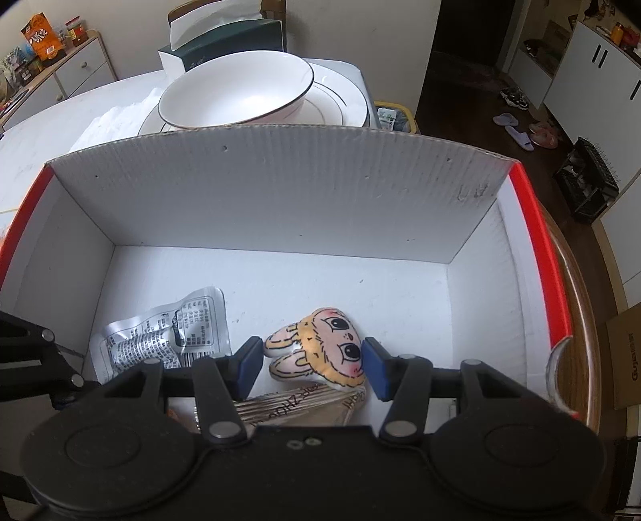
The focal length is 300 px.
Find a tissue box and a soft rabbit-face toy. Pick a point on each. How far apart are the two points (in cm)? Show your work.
Tissue box: at (248, 35), depth ≈ 27.5 cm
Soft rabbit-face toy: at (319, 348), depth ≈ 14.0 cm
Offset in the image plane ≈ 34.0 cm
Depth offset = 27.5 − 14.0 = 13.5 cm
Total distance = √(offset in the image plane² + depth offset²) = √(34.0² + 13.5²) = 36.6 cm
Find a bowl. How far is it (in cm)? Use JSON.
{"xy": [250, 85], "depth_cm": 20.1}
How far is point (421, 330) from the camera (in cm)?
18.7
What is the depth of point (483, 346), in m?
0.14
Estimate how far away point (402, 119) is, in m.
1.03
